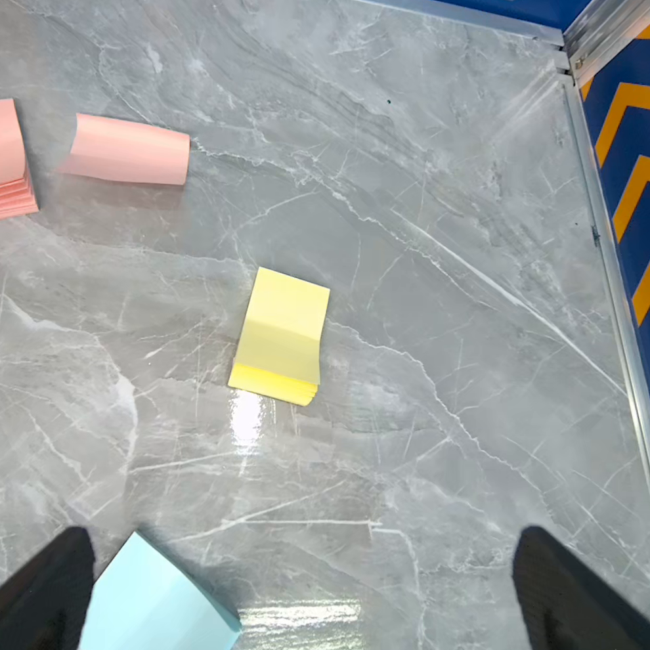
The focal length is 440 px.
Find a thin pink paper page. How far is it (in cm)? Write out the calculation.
Location: (123, 150)
Opposite edges: (73, 143), (187, 162)
Apparent size = √((187 − 73)² + (162 − 143)²) = 116 px
True size ≈ 7.6 cm
Depth = focal length × true size ÷ apparent size = 440 × 7.6 ÷ 116 = 28.8 cm
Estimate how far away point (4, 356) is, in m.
0.26
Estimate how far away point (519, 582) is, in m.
0.10
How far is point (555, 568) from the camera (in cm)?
8.1
